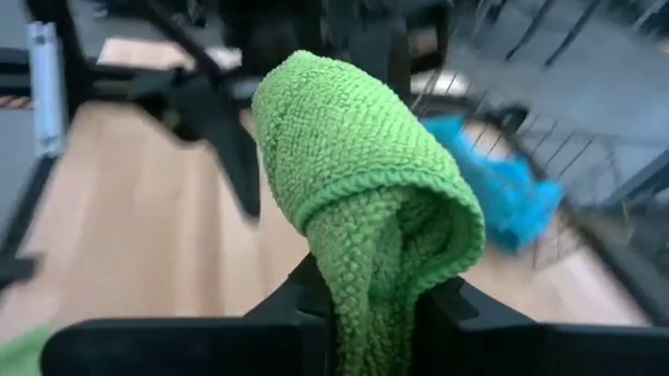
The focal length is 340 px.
estimated depth of the surface at (253, 173)	17.9cm.
dist the surface at (392, 51) to the surface at (76, 106)	47.6cm.
sensor-to-surface at (392, 51) distance	17.7cm.
more distant of the surface at (535, 173) / the surface at (170, 218)	The surface at (535, 173).
which farther the surface at (423, 212) vs the surface at (76, 279)	The surface at (76, 279).
depth of the surface at (76, 106)	45.7cm.
